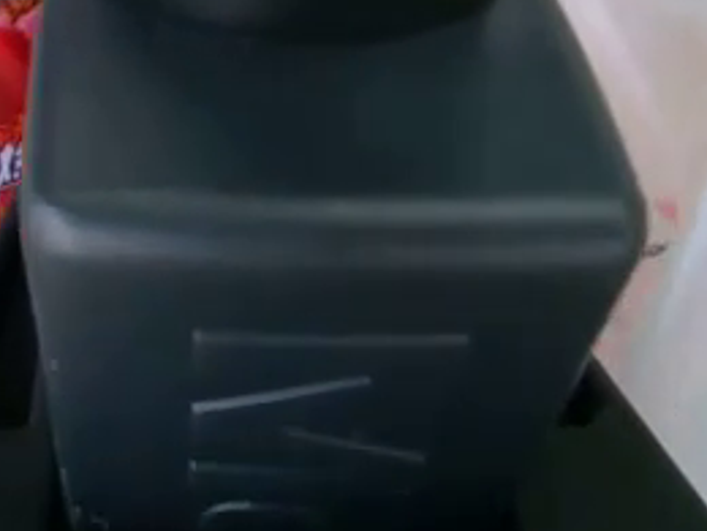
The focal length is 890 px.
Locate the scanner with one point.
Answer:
(324, 251)

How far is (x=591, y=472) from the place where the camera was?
8.5 centimetres

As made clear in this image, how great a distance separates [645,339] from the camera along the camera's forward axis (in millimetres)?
162

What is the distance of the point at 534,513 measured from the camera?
0.080m

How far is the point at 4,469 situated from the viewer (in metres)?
0.071

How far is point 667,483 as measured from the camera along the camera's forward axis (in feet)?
0.282

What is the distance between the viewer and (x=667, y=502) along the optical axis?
0.084m

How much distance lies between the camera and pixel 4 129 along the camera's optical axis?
0.138 meters

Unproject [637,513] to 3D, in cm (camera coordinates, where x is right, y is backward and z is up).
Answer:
(2.3, -8.3, -2.1)

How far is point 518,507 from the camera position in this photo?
8.0cm
